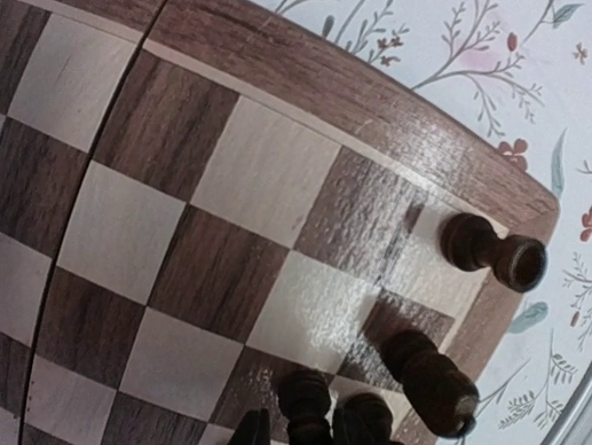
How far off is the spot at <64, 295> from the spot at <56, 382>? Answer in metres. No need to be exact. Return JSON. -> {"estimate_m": 0.03}
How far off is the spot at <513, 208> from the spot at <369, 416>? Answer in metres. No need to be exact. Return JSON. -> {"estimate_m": 0.08}
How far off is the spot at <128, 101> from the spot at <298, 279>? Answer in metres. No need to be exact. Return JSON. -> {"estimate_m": 0.06}
